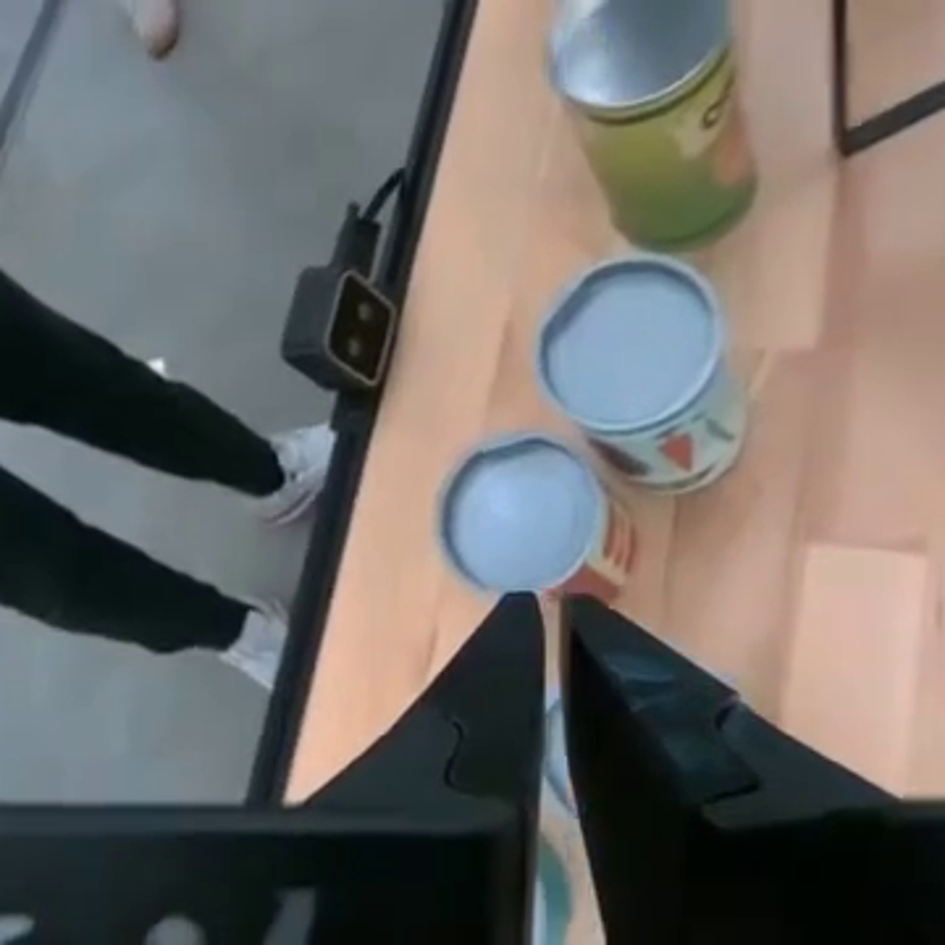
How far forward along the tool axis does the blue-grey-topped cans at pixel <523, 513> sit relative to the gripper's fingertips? About 0.190 m along the axis.
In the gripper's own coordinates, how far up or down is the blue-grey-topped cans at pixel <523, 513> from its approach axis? It's 0.064 m down in the gripper's frame.
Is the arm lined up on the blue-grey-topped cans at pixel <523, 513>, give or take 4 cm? No.
